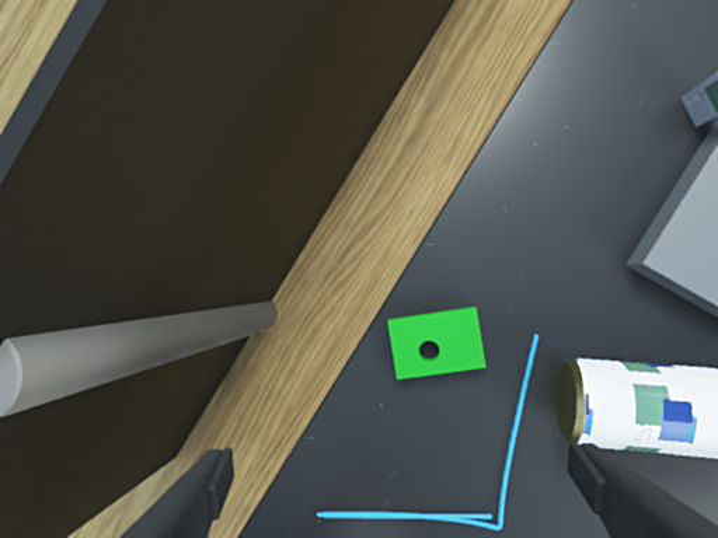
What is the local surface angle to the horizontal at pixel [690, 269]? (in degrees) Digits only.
0

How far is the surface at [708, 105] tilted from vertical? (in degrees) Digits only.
0

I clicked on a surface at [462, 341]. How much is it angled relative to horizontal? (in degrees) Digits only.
0

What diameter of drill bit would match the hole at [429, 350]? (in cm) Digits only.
1.8

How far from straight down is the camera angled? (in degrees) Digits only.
7

